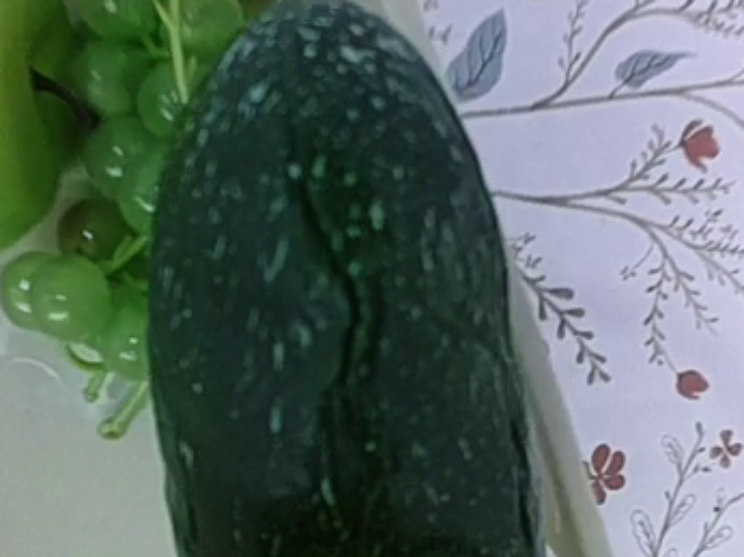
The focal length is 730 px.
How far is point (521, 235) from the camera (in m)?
0.200
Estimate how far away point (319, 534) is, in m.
0.061
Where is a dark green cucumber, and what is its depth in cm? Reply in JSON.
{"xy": [347, 439], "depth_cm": 6.0}
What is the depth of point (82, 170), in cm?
15.5
